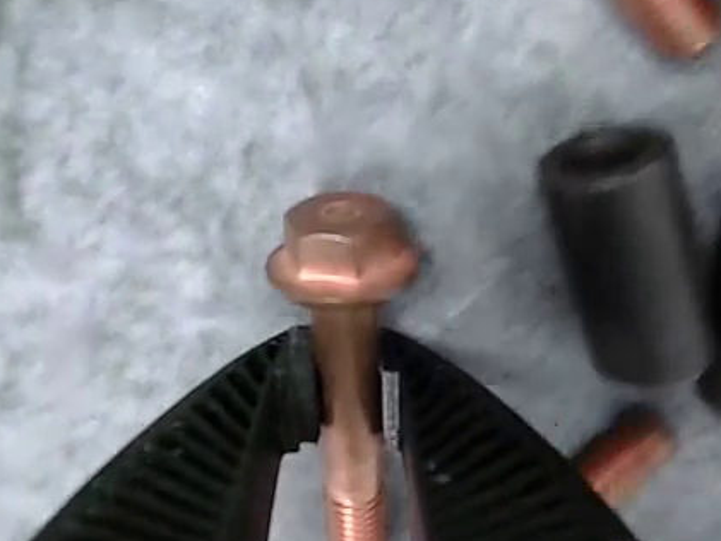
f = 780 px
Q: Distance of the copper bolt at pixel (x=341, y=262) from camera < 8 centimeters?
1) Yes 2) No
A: 2) No
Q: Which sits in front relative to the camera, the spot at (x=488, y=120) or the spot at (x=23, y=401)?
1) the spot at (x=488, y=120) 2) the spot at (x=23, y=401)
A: 1) the spot at (x=488, y=120)
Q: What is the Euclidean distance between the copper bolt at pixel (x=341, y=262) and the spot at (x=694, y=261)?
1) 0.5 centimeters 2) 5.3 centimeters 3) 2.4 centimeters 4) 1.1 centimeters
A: 2) 5.3 centimeters
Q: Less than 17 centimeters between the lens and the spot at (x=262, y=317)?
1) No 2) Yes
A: 2) Yes
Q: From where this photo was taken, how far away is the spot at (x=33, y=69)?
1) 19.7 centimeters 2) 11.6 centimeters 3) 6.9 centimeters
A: 2) 11.6 centimeters
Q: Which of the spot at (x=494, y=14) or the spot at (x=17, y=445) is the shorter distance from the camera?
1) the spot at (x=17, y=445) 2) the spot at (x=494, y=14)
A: 2) the spot at (x=494, y=14)
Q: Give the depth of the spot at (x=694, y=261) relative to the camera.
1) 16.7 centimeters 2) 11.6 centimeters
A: 2) 11.6 centimeters
